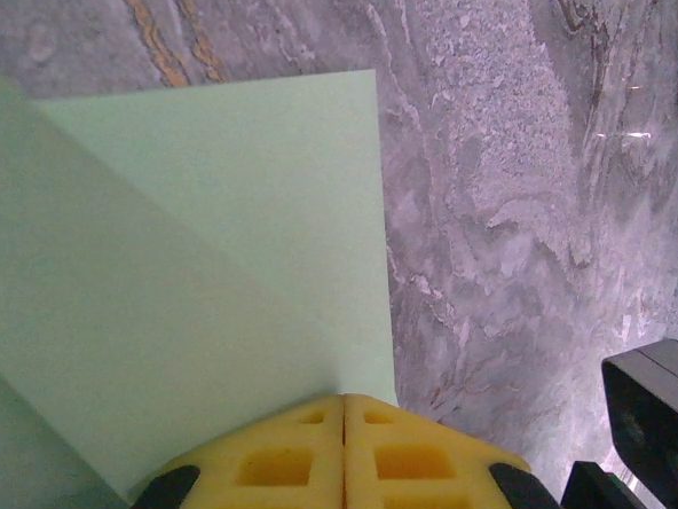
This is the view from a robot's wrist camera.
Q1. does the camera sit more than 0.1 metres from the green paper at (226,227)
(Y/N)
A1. N

